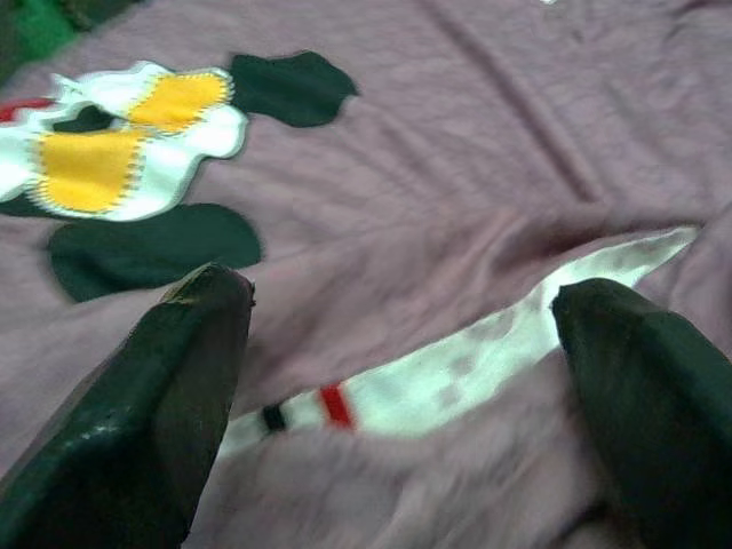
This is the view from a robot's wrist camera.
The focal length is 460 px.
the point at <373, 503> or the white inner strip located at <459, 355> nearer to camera The closer one is the point at <373, 503>.
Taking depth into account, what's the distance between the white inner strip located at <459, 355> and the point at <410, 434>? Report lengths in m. I'd say 0.025 metres.
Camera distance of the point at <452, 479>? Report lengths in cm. About 9.3 centimetres from the camera.
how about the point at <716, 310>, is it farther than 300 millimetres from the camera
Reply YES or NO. NO
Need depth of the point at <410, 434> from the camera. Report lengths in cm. The depth is 10.3 centimetres.
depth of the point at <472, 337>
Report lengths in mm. The depth is 121 millimetres.
